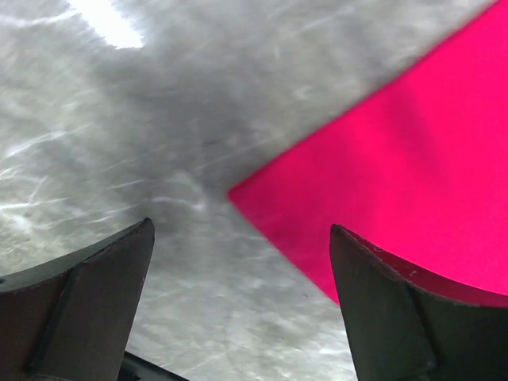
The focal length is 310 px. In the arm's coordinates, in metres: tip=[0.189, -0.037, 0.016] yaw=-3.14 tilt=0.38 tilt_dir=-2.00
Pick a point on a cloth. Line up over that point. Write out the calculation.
Cloth: pixel (408, 171)
Going straight down, the gripper lands at: (238, 218)
Offset right in the image ≈ 0.085 m
Offset up in the image ≈ 0.023 m
Image right, in the arm's axes = (cos(yaw), sin(yaw)) = (cos(-3.14), sin(-3.14)) = (-1.000, -0.002)
Image up, in the arm's axes = (-sin(yaw), cos(yaw)) = (0.002, -1.000)
Move = offset right × image right + offset up × image up = 0.085 × (-1.000, -0.002) + 0.023 × (0.002, -1.000) = (-0.085, -0.023) m
New position = tip + move = (0.189, -0.037) + (-0.085, -0.023) = (0.104, -0.060) m
Length of the move = √((-0.085)² + (-0.023)²) = 0.088 m
Lined up to begin with (within 0.02 m)? 0.088 ≥ 0.02, so no
